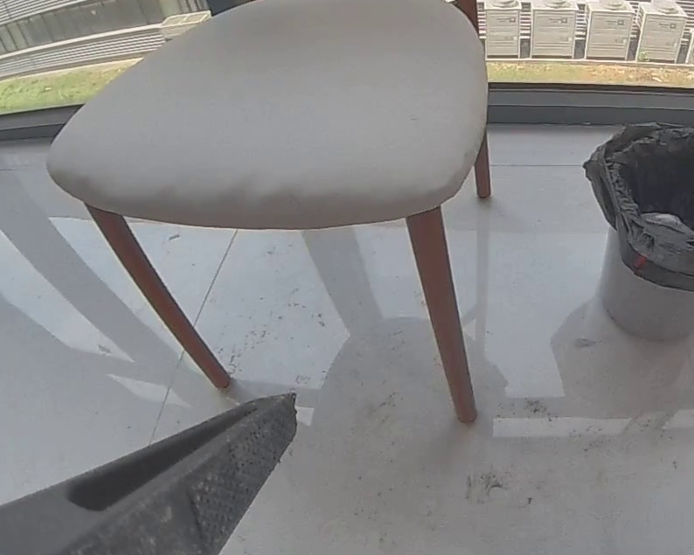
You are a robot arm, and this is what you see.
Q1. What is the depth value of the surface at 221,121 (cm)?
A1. approximately 34.2 cm

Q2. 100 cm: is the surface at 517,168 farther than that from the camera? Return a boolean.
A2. false

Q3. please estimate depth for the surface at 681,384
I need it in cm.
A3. approximately 52.1 cm

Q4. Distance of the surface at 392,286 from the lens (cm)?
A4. approximately 74.6 cm

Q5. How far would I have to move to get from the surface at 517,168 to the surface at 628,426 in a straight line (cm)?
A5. approximately 53.2 cm

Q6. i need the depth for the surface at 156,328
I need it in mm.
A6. approximately 812 mm

